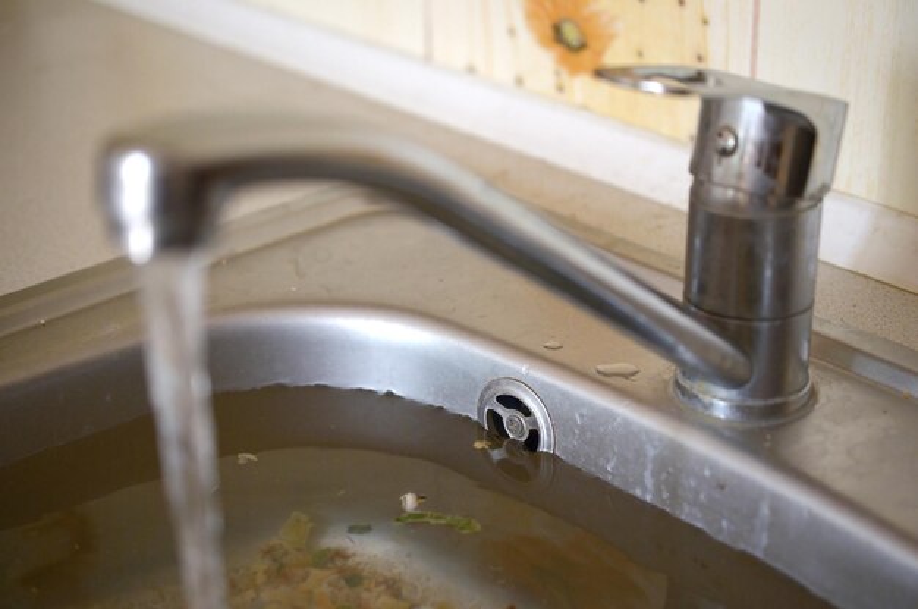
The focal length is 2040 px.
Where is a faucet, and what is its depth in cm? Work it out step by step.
Location: (722, 260)
Edges: (106, 160), (816, 260)
Size in the image = sqrt((816 - 106)^2 + (260 - 160)^2) = 717 px
True size: about 23.6 cm
Depth = focal length * true size / size in the image = 2040 * 23.6 / 717 = 67.1 cm
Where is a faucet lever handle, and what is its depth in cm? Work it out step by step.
Location: (750, 128)
Edges: (600, 69), (835, 166)
Size in the image = sqrt((835 - 600)^2 + (166 - 69)^2) = 254 px
True size: about 8.4 cm
Depth = focal length * true size / size in the image = 2040 * 8.4 / 254 = 67.5 cm
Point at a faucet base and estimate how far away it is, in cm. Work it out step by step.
Location: (769, 372)
Edges: (687, 404), (808, 345)
Size in the image = sqrt((808 - 687)^2 + (404 - 345)^2) = 135 px
True size: about 4.8 cm
Depth = focal length * true size / size in the image = 2040 * 4.8 / 135 = 72.5 cm
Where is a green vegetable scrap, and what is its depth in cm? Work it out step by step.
Location: (440, 521)
Edges: (398, 517), (480, 526)
Size in the image = sqrt((480 - 398)^2 + (526 - 517)^2) = 82 px
True size: about 3.1 cm
Depth = focal length * true size / size in the image = 2040 * 3.1 / 82 = 77.1 cm
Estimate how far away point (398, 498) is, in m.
0.777
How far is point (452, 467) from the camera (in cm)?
79.2
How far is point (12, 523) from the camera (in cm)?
76.4
